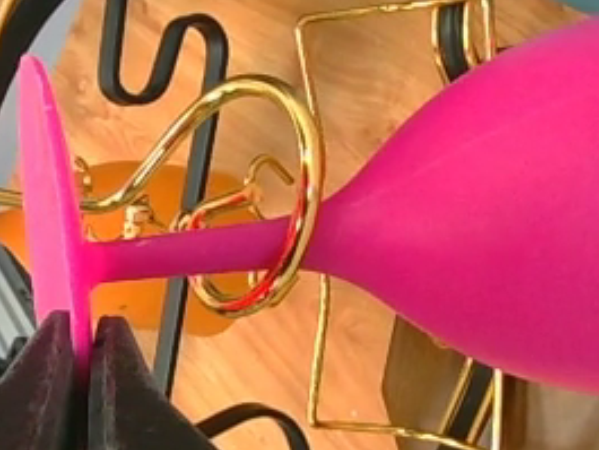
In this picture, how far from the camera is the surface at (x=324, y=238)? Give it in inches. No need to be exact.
7 inches
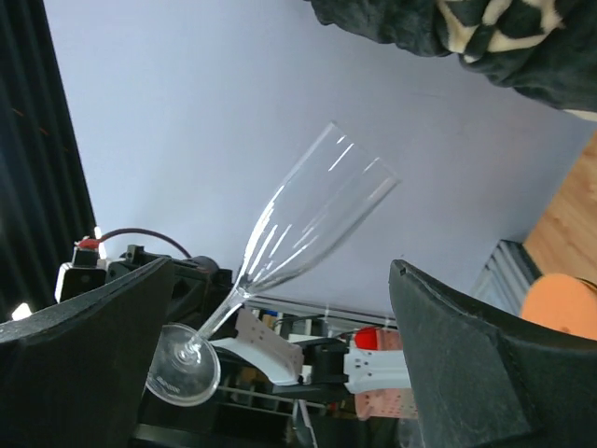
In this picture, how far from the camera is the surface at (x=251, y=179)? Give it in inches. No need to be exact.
30 inches
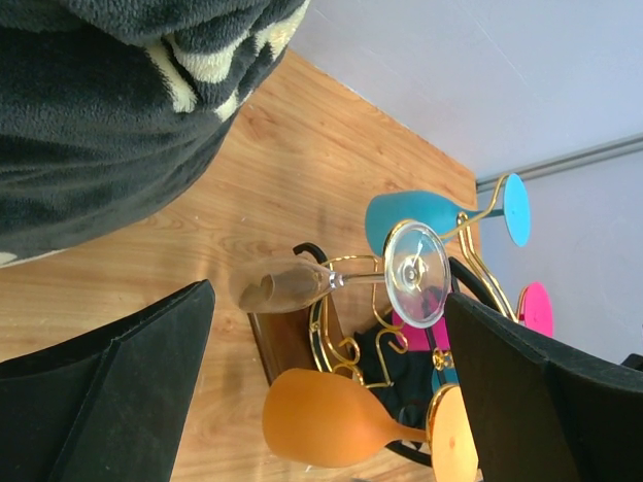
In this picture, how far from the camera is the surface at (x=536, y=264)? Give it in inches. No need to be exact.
37 inches
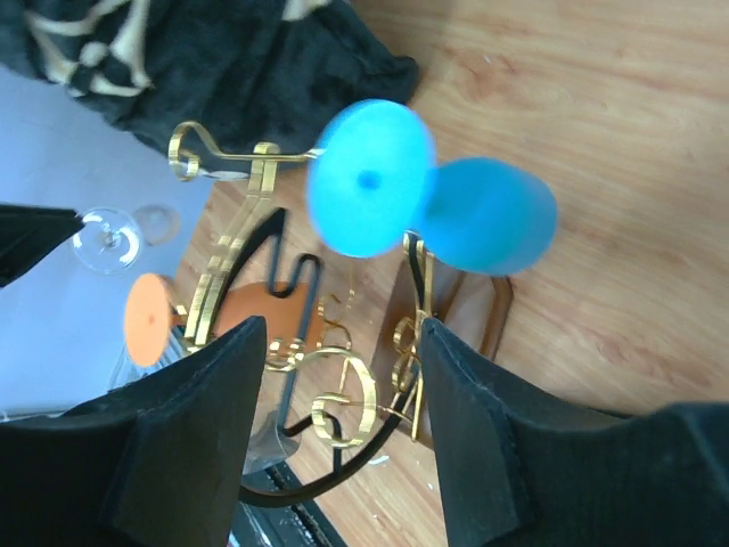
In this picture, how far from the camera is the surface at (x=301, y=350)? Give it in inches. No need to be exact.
13 inches
